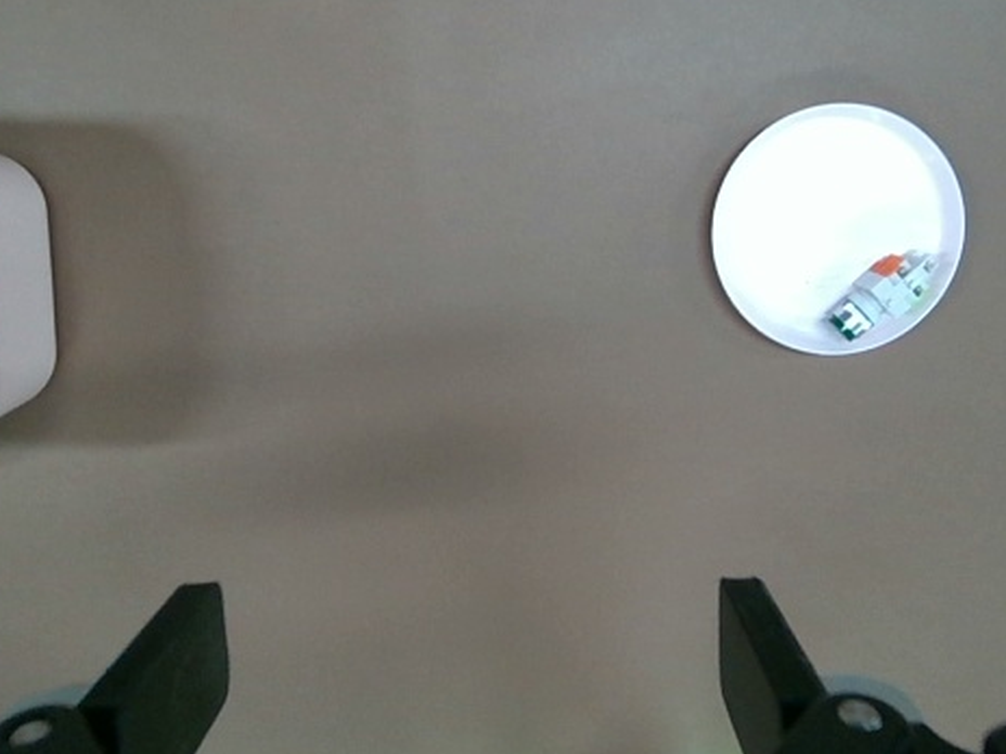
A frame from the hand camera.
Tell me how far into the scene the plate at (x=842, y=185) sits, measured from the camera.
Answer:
62.1 centimeters.
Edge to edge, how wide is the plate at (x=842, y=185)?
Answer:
18.6 centimeters.
